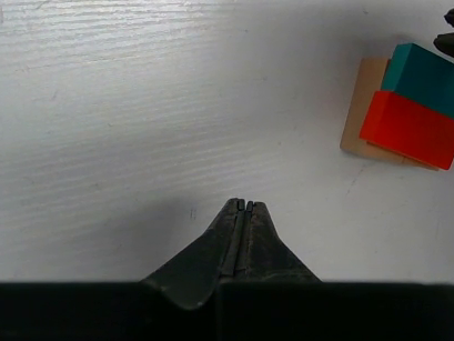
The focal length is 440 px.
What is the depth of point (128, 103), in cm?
20.3
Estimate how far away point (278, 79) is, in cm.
22.3
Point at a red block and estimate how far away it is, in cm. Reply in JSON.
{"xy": [400, 124], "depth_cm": 20.9}
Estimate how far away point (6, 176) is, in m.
0.19
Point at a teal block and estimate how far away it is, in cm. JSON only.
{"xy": [420, 74], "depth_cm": 20.6}
